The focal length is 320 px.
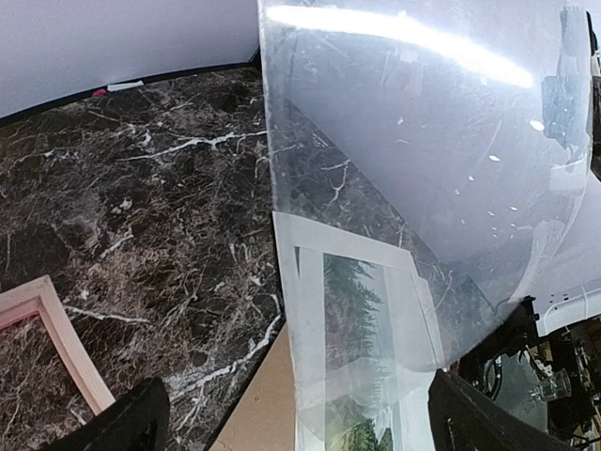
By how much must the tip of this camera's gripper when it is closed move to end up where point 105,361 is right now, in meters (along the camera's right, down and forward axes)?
(-0.155, 0.056, 0.125)

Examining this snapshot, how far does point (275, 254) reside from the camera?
0.395 metres

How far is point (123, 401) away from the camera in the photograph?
7.2 centimetres

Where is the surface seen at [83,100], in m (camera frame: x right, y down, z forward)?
(-0.271, -0.164, 0.334)

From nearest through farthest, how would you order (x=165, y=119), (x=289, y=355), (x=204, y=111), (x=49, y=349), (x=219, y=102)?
(x=49, y=349)
(x=289, y=355)
(x=165, y=119)
(x=204, y=111)
(x=219, y=102)

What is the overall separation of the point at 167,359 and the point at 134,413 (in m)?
0.202

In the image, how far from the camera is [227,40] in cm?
53.3

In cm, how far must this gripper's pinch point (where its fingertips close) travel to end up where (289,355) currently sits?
24.2

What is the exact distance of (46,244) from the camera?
232 millimetres

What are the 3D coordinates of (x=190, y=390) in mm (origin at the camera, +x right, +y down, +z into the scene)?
(-89, 142, 247)

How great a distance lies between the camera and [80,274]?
241mm

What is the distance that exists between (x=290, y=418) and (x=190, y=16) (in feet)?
1.813

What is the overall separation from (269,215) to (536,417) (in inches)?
34.75

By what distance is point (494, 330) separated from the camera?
20.33 inches

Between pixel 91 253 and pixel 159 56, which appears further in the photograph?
pixel 159 56

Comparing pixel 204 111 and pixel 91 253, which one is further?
pixel 204 111

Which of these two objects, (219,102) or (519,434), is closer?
(519,434)

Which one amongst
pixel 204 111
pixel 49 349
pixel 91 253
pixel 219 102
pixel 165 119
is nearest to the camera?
pixel 49 349

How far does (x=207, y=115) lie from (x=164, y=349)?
0.347 meters

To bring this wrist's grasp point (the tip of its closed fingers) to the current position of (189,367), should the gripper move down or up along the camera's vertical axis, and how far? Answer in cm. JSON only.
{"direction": "down", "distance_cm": 7.1}

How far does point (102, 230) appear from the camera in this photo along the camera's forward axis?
0.276 meters

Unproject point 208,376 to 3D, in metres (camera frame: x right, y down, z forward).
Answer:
(-0.075, 0.135, 0.263)

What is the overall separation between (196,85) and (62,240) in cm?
35.1

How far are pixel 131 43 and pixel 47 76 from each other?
0.433 ft

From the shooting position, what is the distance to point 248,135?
49.2cm

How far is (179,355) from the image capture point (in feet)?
0.851

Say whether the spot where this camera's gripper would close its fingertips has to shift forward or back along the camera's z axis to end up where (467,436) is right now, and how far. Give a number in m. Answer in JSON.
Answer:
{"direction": "back", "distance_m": 0.025}
